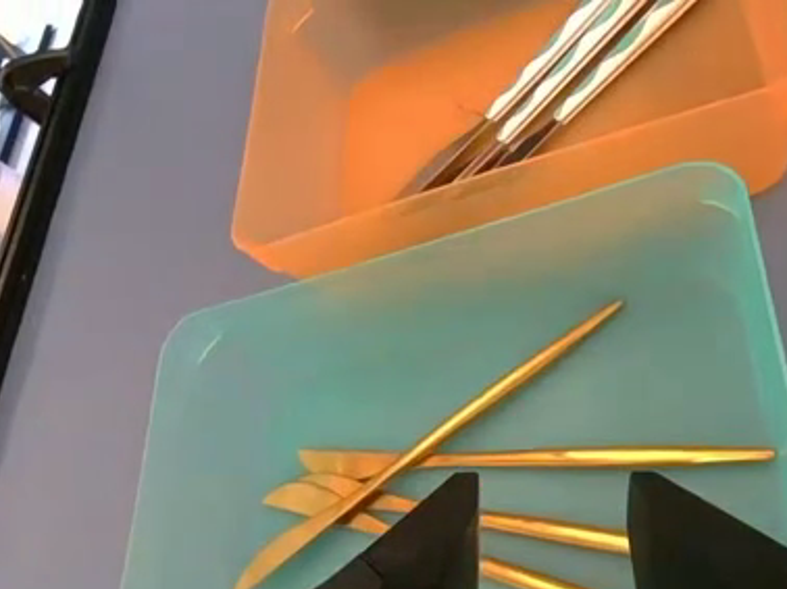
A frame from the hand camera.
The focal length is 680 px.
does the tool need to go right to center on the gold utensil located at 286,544 No.
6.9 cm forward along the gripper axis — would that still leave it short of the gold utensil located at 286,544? Yes.
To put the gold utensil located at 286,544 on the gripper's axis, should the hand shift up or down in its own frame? Down.
